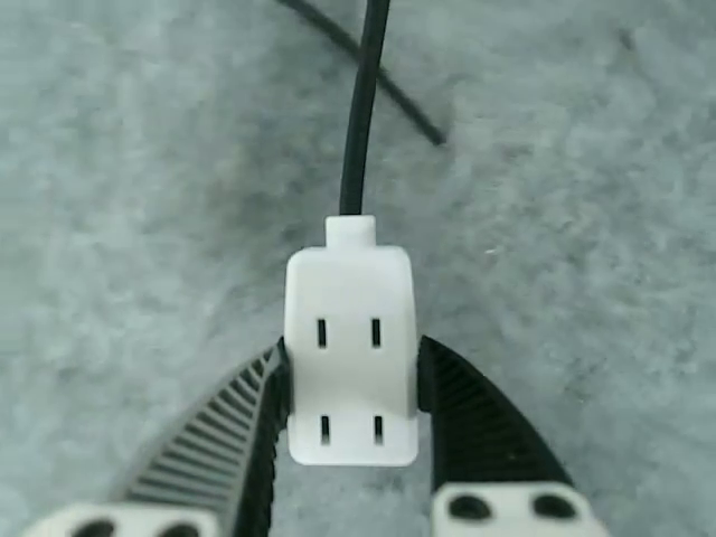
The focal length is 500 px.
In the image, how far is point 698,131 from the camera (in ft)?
0.482

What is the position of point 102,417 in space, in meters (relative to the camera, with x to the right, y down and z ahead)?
(-0.097, 0.056, 0.193)

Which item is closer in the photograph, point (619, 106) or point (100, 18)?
point (619, 106)

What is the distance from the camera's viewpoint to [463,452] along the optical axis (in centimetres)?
8.5

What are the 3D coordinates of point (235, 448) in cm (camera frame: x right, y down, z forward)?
(-2.1, 3.2, 9.0)

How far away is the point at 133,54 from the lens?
0.176m

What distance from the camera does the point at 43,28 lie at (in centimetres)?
18.1

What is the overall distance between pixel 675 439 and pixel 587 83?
4.43 inches

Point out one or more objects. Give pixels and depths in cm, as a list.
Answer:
- socket [352, 337]: 11.7 cm

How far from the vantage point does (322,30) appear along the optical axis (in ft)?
0.535

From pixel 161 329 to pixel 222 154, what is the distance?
0.067m

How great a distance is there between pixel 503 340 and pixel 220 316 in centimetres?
9.8

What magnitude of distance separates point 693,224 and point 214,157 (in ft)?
0.502

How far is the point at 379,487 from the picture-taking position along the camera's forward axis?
0.176m

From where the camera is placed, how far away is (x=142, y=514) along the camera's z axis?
74 mm

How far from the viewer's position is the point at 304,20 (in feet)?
0.538

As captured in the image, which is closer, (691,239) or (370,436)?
(370,436)

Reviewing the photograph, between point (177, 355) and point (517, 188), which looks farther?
point (177, 355)
